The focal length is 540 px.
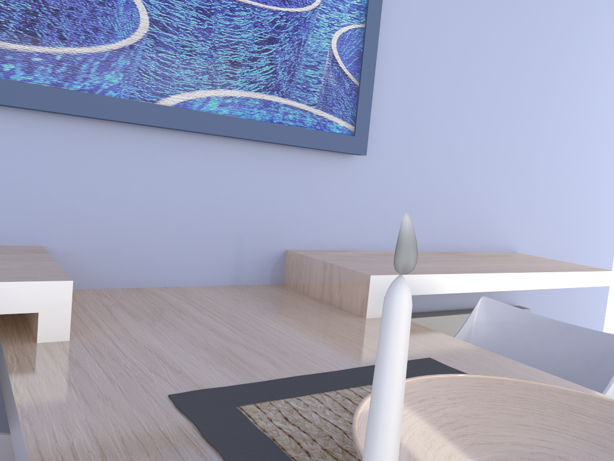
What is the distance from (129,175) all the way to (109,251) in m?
0.23

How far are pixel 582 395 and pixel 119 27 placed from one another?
4.43ft

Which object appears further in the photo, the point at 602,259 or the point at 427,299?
the point at 602,259

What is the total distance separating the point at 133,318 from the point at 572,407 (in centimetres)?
94

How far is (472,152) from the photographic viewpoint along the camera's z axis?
7.62 feet

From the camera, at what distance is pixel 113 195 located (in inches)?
60.5

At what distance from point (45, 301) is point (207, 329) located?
355 millimetres

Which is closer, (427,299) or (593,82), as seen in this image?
(427,299)

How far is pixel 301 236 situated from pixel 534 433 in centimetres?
122

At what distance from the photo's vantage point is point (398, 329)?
11.9 inches

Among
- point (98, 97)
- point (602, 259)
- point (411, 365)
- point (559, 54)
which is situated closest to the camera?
point (411, 365)

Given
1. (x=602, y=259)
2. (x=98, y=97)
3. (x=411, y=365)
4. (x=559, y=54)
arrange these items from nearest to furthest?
(x=411, y=365) < (x=98, y=97) < (x=559, y=54) < (x=602, y=259)

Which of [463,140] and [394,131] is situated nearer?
[394,131]

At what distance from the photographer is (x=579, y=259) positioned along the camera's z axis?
2.88m

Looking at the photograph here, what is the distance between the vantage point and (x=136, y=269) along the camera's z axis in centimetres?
160

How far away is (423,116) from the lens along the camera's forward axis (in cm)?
214

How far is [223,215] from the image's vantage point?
1730mm

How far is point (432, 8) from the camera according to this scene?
6.88ft

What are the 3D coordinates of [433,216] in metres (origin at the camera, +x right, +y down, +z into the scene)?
(0.53, -0.06, 2.25)

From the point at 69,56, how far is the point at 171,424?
1021 millimetres

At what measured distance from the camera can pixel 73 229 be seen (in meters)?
1.49

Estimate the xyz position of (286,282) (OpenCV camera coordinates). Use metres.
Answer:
(-0.07, 0.18, 1.86)

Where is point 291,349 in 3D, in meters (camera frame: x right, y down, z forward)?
(-0.03, 0.26, 1.16)
